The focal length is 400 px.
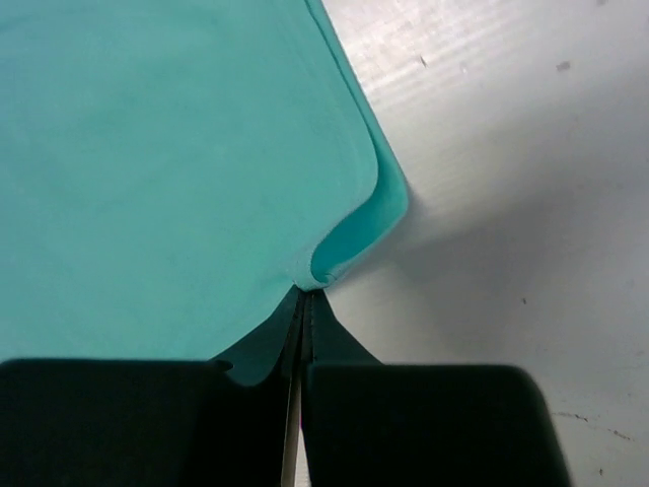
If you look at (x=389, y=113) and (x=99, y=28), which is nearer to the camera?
(x=389, y=113)

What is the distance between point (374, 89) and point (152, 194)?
0.139 meters

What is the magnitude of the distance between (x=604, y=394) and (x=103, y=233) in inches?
11.47

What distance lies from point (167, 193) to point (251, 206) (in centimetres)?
5.3

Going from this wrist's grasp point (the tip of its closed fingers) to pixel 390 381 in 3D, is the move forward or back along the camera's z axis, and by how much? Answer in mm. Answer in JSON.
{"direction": "back", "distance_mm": 117}

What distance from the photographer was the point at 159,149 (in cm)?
21.6

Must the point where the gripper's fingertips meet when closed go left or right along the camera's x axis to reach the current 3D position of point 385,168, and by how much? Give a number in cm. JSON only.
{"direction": "right", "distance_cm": 3.4}

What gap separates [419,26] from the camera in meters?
0.156

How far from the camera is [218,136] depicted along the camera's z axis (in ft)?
0.660

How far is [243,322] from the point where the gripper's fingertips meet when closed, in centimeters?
10.4

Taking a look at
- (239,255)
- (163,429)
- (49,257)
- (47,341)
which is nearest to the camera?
(163,429)

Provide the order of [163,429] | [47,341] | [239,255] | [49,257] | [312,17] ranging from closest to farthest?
[163,429], [312,17], [239,255], [49,257], [47,341]

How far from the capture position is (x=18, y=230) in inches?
10.92

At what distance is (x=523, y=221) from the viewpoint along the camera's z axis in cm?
16.9

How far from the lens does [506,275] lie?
0.180 metres

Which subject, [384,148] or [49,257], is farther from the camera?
[49,257]

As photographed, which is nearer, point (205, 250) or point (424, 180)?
point (424, 180)

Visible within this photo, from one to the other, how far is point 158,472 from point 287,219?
0.180m

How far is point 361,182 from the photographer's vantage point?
0.610 feet

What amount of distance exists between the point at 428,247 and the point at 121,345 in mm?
231

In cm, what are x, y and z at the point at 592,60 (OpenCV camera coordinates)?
(9.7, -6.9, 14.2)

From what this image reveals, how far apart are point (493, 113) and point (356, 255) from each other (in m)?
0.087

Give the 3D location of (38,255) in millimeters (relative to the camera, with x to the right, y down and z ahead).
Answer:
(-204, 4, 280)

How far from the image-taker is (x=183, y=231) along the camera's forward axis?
23.0 cm

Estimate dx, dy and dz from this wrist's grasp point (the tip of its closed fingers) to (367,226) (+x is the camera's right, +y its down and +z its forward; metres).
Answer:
(0.027, -0.028, 0.043)

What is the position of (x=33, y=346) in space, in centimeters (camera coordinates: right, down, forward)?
(-23.9, 8.0, 32.3)

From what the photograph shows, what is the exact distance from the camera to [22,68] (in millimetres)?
226
